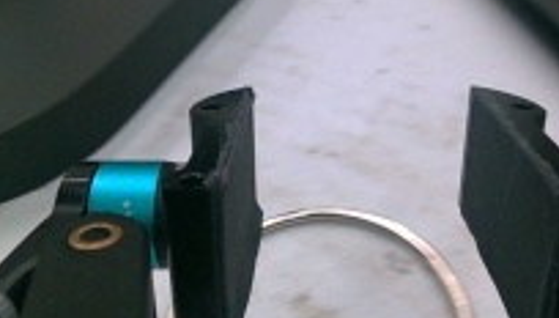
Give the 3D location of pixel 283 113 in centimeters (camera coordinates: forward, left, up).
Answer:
(22.5, -0.2, 1.7)

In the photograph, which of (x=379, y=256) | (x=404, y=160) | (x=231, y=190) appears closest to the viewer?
(x=231, y=190)

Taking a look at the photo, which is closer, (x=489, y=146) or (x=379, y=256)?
(x=489, y=146)

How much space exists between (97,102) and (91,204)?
0.440 ft

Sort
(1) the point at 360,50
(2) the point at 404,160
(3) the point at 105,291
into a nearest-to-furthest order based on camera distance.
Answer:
(3) the point at 105,291 → (2) the point at 404,160 → (1) the point at 360,50

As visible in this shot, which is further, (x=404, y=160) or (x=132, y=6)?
(x=132, y=6)

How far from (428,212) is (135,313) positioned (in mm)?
146

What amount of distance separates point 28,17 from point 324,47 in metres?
0.14

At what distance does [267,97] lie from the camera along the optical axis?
23.1 cm

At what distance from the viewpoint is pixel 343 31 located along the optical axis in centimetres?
25.0

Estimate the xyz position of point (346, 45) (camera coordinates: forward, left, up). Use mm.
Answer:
(245, -28, 47)

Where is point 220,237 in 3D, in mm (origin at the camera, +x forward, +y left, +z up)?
(81, 8, -10)

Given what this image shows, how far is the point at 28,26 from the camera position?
27.0 cm

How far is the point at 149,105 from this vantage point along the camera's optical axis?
23.4cm

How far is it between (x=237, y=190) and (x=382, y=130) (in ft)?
0.44

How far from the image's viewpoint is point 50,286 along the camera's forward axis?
65mm

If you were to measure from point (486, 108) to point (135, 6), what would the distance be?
20.9cm

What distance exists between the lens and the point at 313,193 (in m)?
0.20

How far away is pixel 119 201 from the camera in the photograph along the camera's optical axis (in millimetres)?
83

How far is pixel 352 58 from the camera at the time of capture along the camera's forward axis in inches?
9.43

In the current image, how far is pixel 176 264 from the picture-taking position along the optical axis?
0.08m

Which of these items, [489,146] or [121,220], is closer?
[121,220]

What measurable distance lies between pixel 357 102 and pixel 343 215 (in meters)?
0.05
